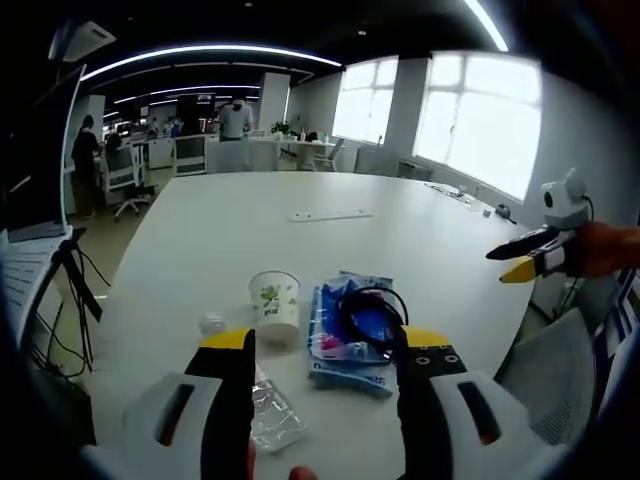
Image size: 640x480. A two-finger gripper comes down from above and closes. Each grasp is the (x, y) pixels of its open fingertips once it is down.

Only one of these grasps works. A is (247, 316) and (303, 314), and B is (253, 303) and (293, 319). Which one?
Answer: A

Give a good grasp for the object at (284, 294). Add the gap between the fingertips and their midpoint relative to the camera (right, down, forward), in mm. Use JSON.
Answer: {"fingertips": [[244, 309], [305, 306]], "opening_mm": 83, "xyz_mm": [-68, 92, 263]}

